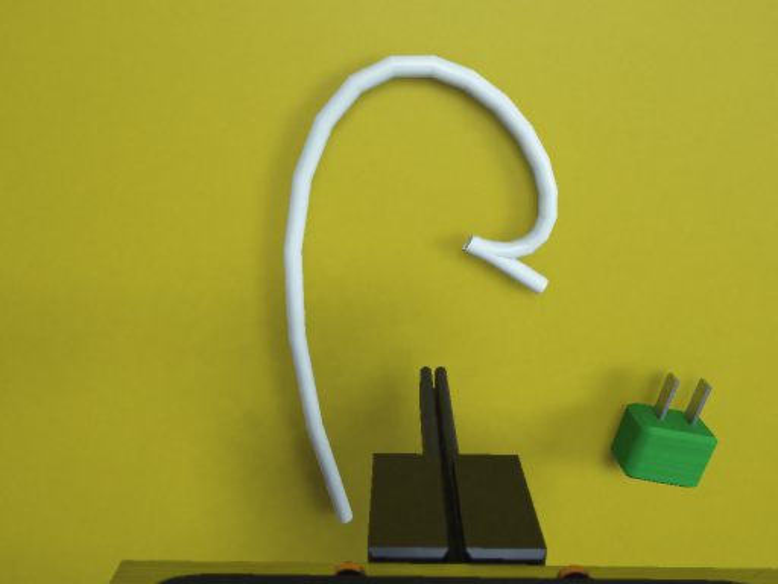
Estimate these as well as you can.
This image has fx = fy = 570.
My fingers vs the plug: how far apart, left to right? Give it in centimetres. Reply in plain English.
I need to move sideways to line up with the plug, and the move is 9.1 centimetres right.
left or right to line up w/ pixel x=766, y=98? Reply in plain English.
Relative to my fingers, pixel x=766, y=98 is on my right.
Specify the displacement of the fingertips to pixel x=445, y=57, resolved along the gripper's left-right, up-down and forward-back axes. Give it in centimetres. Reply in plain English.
The gripper-frame move from the fingertips to pixel x=445, y=57 is 0.5 centimetres right, 8.5 centimetres up and 6.2 centimetres forward.
